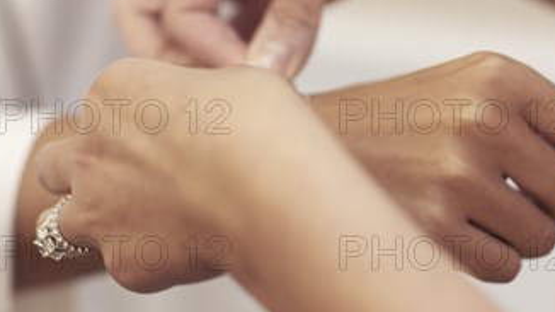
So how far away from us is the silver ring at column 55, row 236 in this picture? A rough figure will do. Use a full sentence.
In this image, the depth of the silver ring at column 55, row 236 is roughly 21 in.
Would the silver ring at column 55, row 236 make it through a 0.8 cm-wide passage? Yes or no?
no
